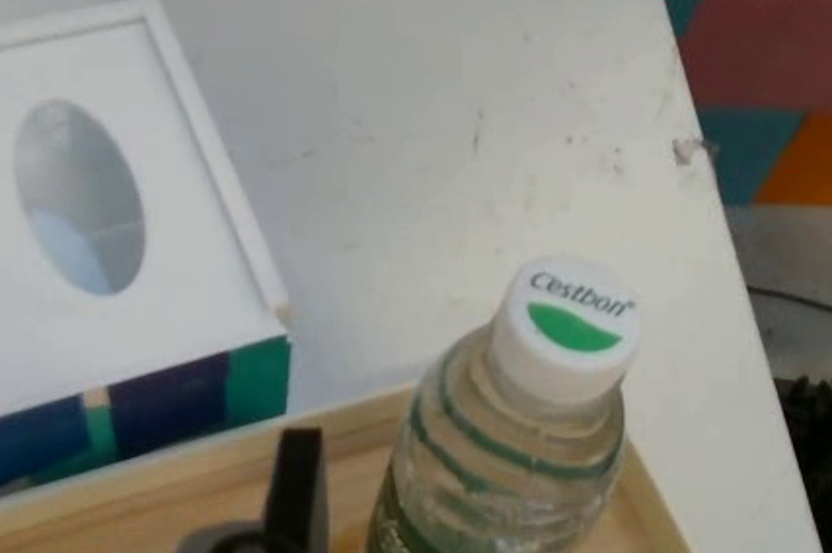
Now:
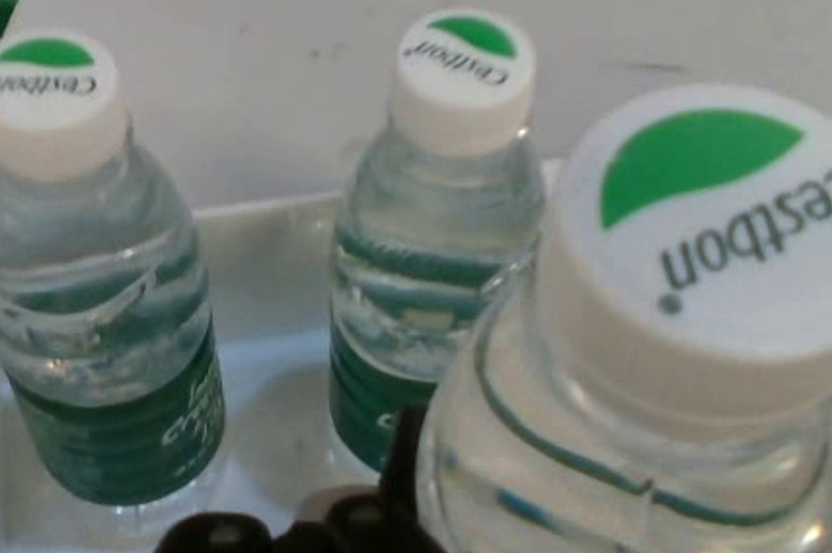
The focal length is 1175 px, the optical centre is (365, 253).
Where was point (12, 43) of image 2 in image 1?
out of view
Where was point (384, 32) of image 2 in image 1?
out of view
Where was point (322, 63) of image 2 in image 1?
out of view
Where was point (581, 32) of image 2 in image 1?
out of view
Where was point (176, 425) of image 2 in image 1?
out of view
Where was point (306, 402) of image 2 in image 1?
out of view
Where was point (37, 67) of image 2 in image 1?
out of view
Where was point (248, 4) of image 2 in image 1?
out of view
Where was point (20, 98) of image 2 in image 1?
out of view
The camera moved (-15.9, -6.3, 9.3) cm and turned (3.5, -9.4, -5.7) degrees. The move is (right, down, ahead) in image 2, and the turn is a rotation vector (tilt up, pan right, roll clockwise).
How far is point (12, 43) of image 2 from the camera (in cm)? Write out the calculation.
In image 1: out of view, so can't triangulate
Depth: about 25.3 cm
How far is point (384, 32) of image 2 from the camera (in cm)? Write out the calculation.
In image 1: out of view, so can't triangulate
Depth: about 53.9 cm
